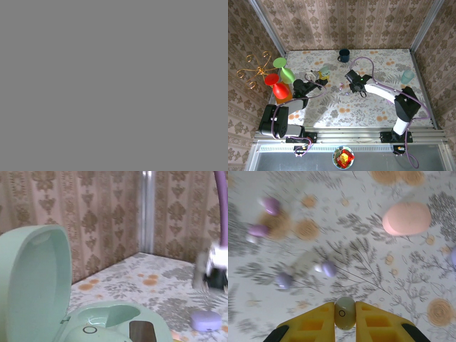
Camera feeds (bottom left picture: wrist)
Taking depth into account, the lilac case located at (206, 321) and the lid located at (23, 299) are 17.4 inches apart.
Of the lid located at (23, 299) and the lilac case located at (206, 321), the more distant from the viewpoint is the lilac case.
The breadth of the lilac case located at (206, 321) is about 2.2 inches.
